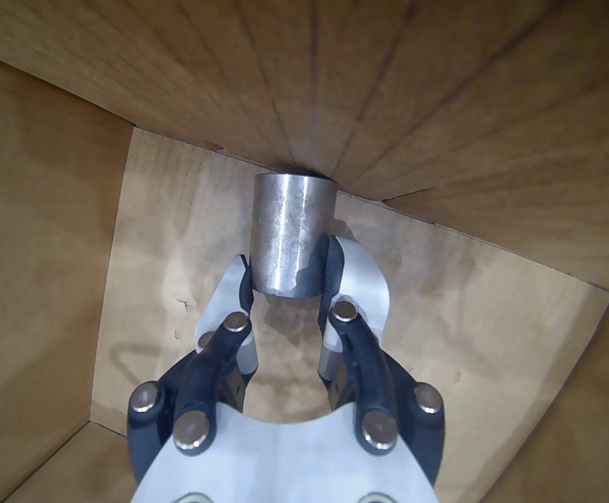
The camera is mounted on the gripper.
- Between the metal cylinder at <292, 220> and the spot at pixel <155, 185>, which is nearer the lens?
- the metal cylinder at <292, 220>
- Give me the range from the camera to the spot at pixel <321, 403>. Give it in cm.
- 16 centimeters
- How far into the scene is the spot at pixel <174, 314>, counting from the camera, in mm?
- 159 millimeters
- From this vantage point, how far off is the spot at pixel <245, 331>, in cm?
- 9 centimeters
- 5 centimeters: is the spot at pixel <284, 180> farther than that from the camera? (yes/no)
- yes
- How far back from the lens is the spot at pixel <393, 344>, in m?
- 0.15 meters
